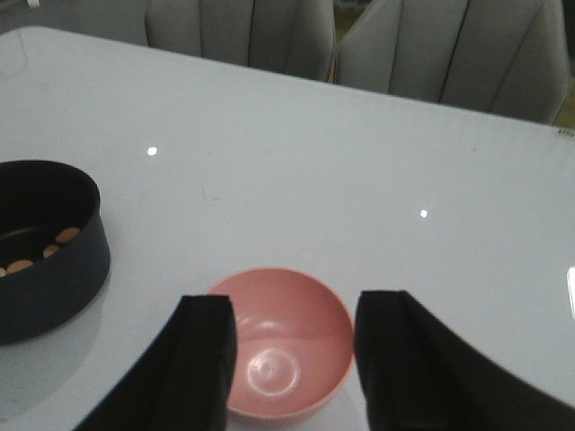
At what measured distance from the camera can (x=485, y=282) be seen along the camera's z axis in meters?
0.471

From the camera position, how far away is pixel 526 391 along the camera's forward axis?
0.073 meters

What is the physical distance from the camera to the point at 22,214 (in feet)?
1.596

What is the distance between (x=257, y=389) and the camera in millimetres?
355

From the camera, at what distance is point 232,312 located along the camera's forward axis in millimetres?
107

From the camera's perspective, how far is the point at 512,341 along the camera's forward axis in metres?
0.414

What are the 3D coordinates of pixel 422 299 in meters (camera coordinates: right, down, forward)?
(0.139, 0.095, 0.449)

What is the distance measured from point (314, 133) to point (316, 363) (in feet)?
1.378

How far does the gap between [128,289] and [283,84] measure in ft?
1.744

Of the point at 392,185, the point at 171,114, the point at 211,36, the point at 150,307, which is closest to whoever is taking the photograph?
the point at 150,307

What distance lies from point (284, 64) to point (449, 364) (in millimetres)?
1097

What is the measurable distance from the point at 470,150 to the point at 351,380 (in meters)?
0.444

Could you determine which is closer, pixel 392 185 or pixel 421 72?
pixel 392 185

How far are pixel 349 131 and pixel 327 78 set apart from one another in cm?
35.4

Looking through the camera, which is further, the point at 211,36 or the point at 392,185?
the point at 211,36

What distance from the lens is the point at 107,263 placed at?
1.484 feet

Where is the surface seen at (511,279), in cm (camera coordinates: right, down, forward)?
(24.2, 7.9, 47.6)

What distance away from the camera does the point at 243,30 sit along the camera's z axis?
1138 mm

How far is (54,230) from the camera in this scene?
0.497 metres

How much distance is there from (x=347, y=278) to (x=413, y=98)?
715 mm

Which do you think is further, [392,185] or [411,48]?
[411,48]

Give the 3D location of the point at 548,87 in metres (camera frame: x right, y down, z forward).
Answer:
(0.506, -0.226, 0.856)

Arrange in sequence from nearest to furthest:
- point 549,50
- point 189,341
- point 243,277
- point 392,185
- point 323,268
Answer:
point 189,341
point 243,277
point 323,268
point 392,185
point 549,50
